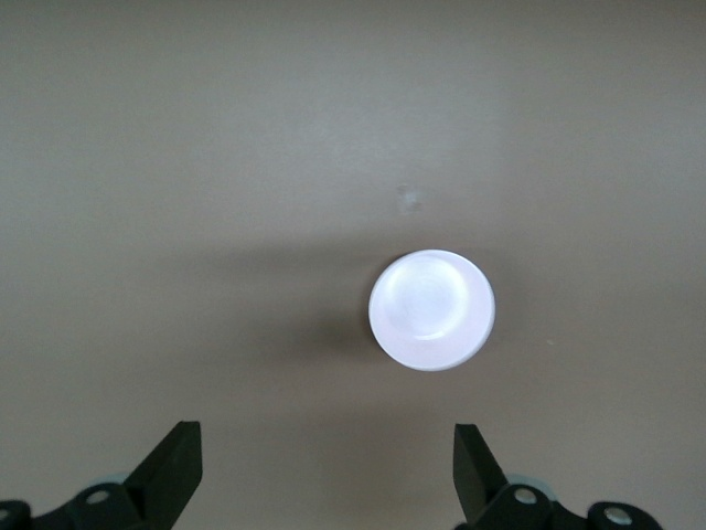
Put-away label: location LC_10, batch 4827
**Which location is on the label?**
The location on the label is LC_10.

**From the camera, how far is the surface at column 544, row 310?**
About 46.4 cm.

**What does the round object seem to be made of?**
Plastic, by the look of it

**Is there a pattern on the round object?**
No, it's plain

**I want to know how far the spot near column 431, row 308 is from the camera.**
The camera is 45.7 cm from the spot near column 431, row 308.

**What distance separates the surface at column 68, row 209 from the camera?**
The surface at column 68, row 209 sits about 43.0 cm away.

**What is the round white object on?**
A greyish-beige surface

